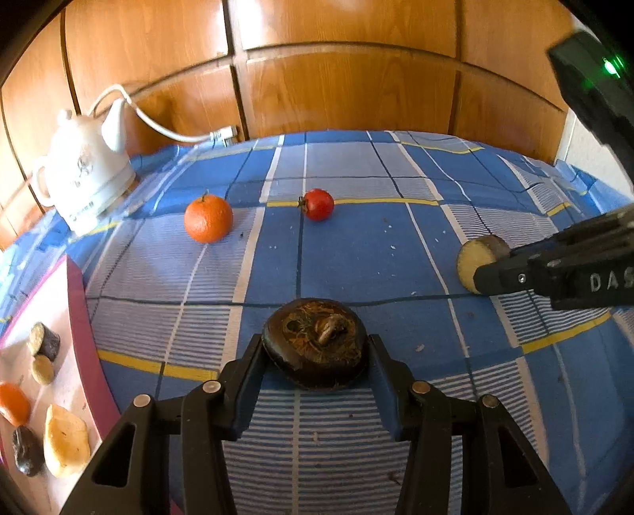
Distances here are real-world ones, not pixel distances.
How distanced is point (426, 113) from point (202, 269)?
0.448 m

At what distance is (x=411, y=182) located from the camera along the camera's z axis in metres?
0.234

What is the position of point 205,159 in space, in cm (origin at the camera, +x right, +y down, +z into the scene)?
(-16.8, -17.9, 31.4)

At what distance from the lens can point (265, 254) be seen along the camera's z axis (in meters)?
0.173

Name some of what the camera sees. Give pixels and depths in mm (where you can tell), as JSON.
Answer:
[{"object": "white electric kettle", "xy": [85, 174]}, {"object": "red tomato", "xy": [318, 204], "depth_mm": 184}, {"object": "dark round water chestnut", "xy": [315, 343]}, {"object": "pink tray", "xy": [77, 317]}]

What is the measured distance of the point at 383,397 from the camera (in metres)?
0.079

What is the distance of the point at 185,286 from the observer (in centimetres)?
15.5

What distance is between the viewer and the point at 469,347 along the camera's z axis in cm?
11.7

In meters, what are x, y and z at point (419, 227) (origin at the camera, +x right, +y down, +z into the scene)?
(0.086, -0.040, 0.186)

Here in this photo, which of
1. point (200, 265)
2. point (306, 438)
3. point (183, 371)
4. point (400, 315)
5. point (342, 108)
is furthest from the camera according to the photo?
point (342, 108)

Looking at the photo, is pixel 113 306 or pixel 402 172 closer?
pixel 113 306

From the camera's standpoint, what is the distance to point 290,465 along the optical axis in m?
0.084

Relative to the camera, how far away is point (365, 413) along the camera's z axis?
0.100 meters

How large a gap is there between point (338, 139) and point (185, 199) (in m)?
0.228

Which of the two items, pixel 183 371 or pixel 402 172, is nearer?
pixel 183 371

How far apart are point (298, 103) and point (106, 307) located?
1.303 feet

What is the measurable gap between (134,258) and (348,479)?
229 millimetres

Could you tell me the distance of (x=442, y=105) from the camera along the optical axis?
0.322 meters
